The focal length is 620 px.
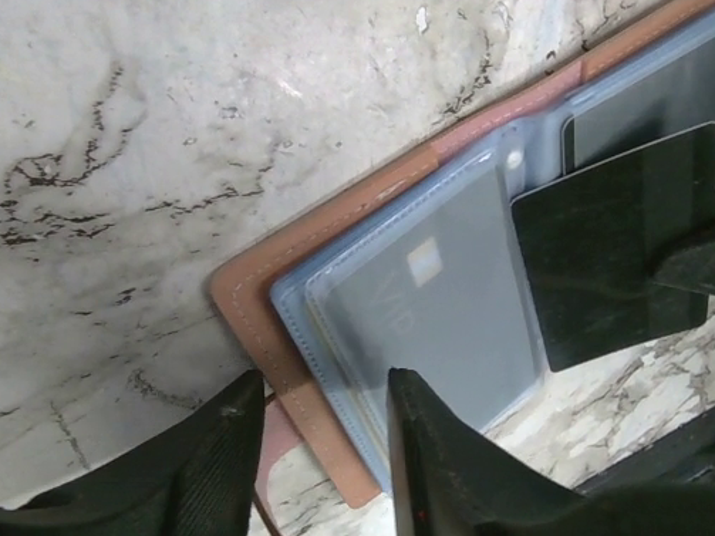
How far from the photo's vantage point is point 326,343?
15.0 centimetres

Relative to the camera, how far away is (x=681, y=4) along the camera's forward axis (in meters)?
0.161

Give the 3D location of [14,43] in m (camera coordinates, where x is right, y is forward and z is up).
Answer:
(-0.050, 0.091, 0.033)

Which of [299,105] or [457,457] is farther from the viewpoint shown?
[299,105]

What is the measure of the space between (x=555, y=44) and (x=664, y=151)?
40mm

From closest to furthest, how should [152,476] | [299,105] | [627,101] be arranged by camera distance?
[152,476] → [299,105] → [627,101]

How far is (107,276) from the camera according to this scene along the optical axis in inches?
4.57

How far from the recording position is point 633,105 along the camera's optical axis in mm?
163

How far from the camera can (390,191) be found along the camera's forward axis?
14.1 centimetres

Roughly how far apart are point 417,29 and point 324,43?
2.1 cm

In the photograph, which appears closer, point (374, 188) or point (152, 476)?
point (152, 476)

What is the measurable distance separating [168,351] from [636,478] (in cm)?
30.3

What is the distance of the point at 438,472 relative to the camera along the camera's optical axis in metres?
0.082

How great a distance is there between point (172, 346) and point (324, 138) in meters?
0.054

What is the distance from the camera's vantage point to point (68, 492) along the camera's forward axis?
0.246 ft

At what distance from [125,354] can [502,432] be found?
15.1 centimetres

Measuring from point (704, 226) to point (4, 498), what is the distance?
0.623ft

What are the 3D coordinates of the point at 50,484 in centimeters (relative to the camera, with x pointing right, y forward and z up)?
(-6.8, 13.2, -4.8)

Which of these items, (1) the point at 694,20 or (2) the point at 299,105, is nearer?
(2) the point at 299,105

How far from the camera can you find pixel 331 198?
0.135 meters

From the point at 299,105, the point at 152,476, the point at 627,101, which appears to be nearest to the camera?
the point at 152,476

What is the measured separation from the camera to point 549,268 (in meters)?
0.178

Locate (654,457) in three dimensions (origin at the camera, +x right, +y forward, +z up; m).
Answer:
(0.165, 0.335, -0.105)
